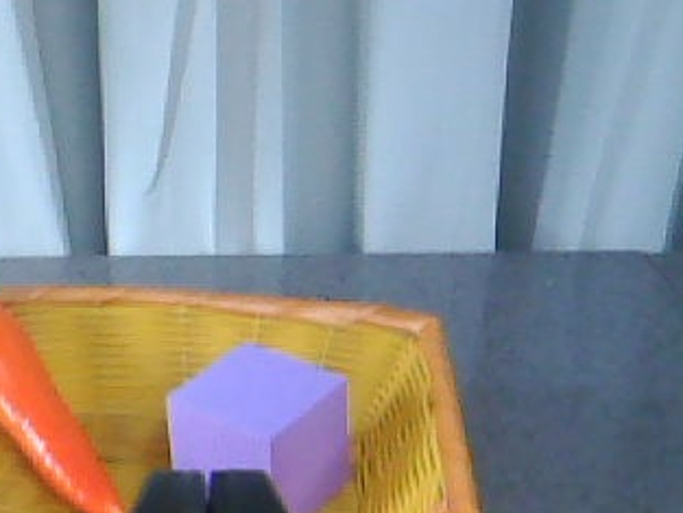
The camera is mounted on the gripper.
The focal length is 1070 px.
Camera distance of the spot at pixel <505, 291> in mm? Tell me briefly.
The depth is 739 mm.
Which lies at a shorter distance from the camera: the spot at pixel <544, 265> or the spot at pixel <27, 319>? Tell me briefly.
The spot at pixel <27, 319>, I think.
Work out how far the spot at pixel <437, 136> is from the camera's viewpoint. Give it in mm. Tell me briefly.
Maybe 747 mm.
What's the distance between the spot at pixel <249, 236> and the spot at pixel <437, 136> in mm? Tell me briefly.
About 150 mm.
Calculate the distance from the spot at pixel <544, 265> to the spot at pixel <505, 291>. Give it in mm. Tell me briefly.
About 52 mm apart.
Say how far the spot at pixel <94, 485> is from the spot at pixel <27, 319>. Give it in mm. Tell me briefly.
About 111 mm apart.
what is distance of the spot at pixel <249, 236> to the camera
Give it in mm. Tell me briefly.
Depth: 777 mm.
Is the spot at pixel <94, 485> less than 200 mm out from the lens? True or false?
false
